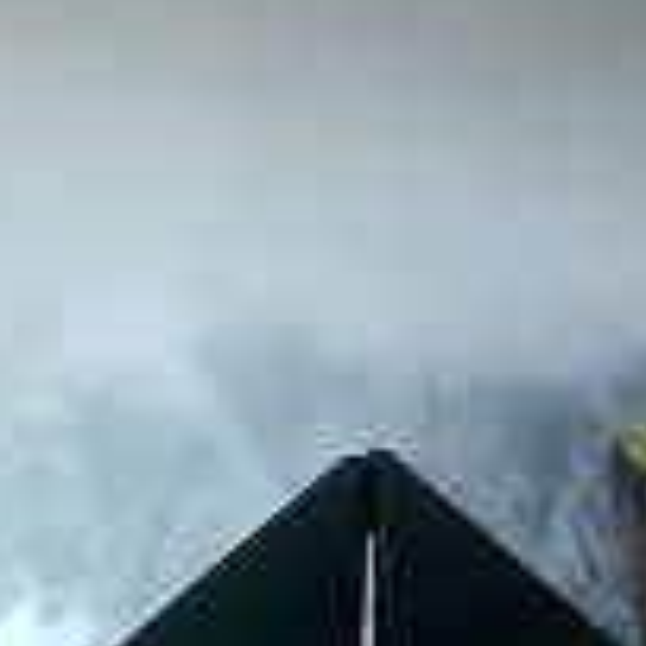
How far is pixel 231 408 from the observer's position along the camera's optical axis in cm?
75.1

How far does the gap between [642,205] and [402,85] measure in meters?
0.155

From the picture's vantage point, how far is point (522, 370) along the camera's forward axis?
0.797 metres

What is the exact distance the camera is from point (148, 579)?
0.699 metres

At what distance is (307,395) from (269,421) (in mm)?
25

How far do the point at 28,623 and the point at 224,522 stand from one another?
0.102 meters

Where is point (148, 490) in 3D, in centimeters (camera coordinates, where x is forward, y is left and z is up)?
(72.1, 8.2, -7.9)

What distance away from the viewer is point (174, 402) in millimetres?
746

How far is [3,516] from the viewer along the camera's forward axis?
70.1cm

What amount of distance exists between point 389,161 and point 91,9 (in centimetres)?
19.2

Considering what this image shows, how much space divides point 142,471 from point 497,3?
15.21 inches

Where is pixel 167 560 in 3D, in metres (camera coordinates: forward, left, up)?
(0.705, 0.071, -0.109)

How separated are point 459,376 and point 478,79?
0.203 m

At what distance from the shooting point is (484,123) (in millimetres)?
877

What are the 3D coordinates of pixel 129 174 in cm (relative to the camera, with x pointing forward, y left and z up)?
(80.8, 10.3, 7.9)

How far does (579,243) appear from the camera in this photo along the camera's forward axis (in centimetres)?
84.5

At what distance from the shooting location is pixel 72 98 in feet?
2.713

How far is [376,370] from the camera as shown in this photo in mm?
778
